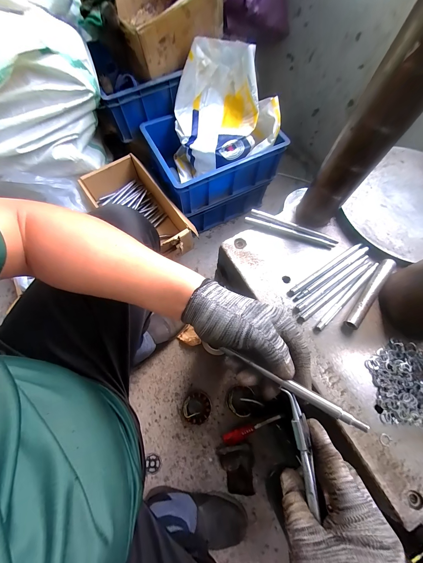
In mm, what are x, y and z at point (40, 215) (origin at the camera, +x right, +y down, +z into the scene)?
(-202, -78, 269)

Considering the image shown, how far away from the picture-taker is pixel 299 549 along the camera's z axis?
7.05 inches

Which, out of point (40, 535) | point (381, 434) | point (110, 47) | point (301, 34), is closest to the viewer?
point (40, 535)

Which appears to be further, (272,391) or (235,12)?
(235,12)

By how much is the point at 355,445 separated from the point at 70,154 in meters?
0.93

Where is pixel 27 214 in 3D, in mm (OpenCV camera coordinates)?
(-215, -78, 267)

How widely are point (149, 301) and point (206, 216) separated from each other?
623mm

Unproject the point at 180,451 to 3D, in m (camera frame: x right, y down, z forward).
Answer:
(-0.089, 0.496, 0.666)

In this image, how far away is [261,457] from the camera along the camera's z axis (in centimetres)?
70.2

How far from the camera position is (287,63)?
3.010 feet

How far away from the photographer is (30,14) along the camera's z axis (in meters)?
0.51

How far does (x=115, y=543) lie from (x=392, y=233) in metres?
0.58

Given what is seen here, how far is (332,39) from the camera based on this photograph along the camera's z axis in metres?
0.75

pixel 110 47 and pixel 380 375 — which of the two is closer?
pixel 380 375

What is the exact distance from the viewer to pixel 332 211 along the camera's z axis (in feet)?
1.27

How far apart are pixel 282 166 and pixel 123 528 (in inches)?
46.00

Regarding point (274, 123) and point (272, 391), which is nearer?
point (272, 391)

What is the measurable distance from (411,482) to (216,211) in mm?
789

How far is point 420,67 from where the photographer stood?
20.3cm

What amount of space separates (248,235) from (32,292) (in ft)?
1.20

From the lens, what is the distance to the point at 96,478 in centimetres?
25.3

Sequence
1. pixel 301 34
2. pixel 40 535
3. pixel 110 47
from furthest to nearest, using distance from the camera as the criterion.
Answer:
pixel 301 34 → pixel 110 47 → pixel 40 535

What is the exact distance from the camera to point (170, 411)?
0.70 meters
